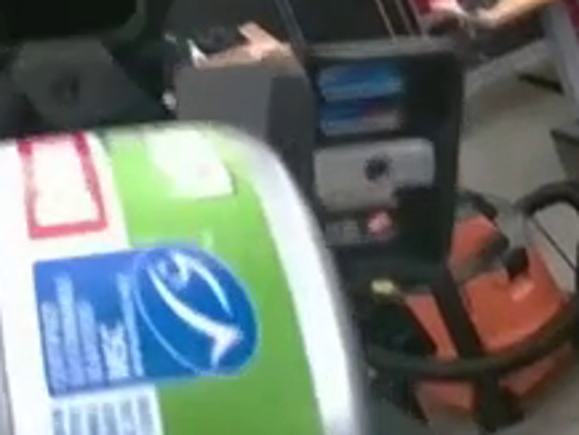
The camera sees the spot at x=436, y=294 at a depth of 85.6 in.
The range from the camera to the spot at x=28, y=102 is 7.8 in.
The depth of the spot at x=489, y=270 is 86.4 in.
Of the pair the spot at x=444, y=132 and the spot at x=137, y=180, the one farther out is the spot at x=444, y=132.
